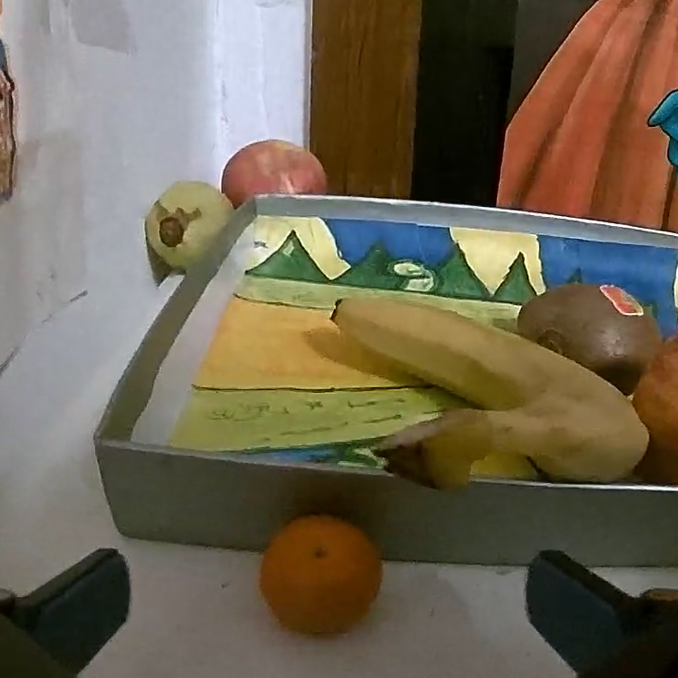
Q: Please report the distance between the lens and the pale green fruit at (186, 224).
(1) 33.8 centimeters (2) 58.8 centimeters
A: 1
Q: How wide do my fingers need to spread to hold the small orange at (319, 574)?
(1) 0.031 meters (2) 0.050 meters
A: 1
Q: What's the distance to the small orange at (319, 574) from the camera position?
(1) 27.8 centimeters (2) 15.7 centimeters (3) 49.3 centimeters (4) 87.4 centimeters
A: 2
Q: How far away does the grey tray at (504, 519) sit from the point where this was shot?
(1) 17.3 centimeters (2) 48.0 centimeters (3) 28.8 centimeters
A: 1
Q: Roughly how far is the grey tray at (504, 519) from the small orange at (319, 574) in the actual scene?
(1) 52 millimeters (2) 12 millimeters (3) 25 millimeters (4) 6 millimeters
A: 1
